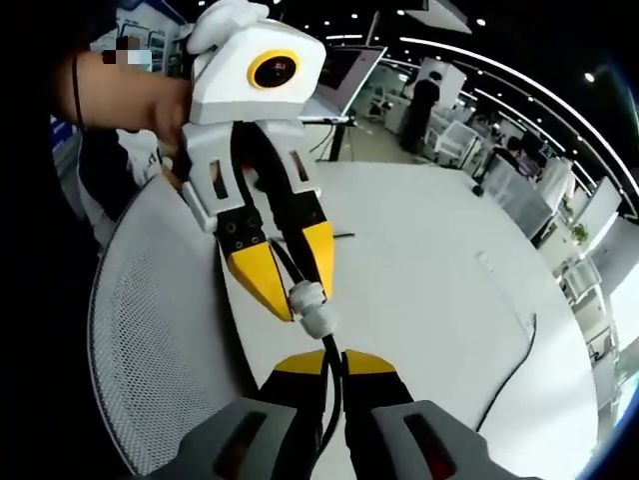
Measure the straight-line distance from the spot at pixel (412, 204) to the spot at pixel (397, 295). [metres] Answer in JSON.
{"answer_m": 0.314}
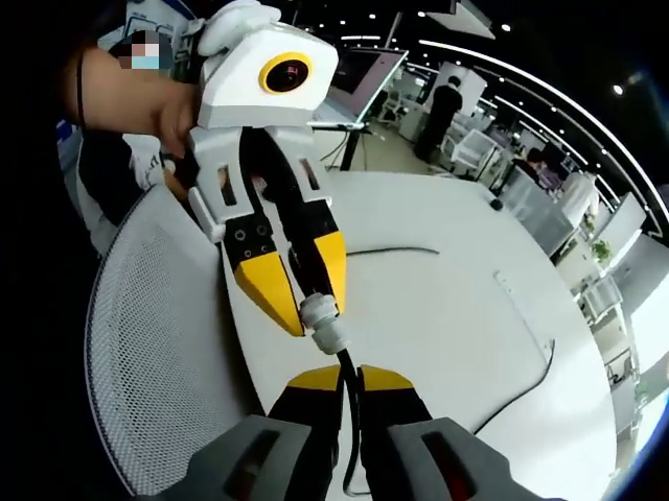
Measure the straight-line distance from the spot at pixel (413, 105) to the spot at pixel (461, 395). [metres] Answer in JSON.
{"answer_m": 4.213}
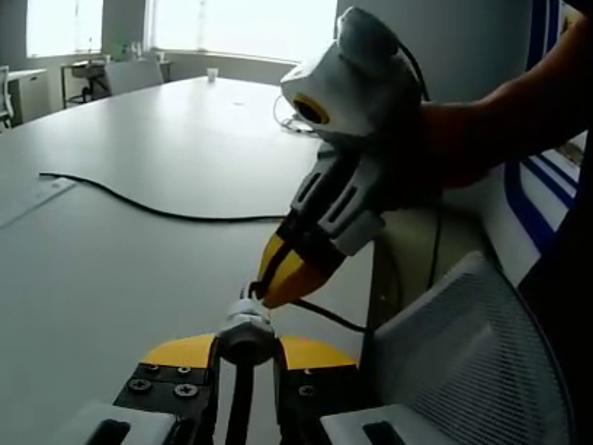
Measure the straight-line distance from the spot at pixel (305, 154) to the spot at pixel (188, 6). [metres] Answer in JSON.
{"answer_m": 2.430}
